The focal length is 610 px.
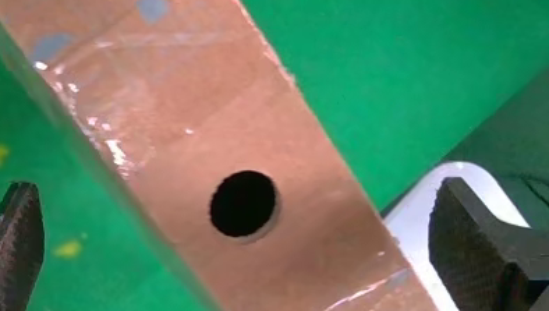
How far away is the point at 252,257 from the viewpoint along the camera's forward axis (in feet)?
0.502

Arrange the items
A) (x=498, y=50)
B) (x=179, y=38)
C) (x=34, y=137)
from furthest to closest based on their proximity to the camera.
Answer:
(x=498, y=50), (x=34, y=137), (x=179, y=38)

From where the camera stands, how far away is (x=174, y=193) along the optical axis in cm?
14.3

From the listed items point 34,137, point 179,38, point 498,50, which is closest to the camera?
point 179,38

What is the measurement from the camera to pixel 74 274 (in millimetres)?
356

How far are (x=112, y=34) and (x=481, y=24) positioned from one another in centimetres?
38.7

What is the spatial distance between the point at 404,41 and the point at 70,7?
1.125 feet

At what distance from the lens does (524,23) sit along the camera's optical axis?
0.481m

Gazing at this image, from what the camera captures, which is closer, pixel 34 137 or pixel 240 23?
pixel 240 23

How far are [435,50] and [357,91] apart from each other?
69 millimetres

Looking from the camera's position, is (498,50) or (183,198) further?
(498,50)

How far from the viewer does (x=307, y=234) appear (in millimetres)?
158

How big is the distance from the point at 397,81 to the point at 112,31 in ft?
1.091

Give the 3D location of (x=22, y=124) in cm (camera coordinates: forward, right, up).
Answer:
(34.0, -14.8, 1.8)

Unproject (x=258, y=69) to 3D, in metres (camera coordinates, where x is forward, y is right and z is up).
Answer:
(0.147, -0.004, 0.021)

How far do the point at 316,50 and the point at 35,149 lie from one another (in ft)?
0.635

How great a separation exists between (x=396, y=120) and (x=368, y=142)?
0.027 m

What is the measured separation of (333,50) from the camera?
1.373 feet

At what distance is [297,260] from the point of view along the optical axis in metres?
0.158

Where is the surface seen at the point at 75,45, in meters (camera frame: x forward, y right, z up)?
(0.129, -0.044, 0.024)

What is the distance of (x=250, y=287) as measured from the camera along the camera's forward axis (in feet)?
0.505

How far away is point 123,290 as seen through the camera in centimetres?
36.8
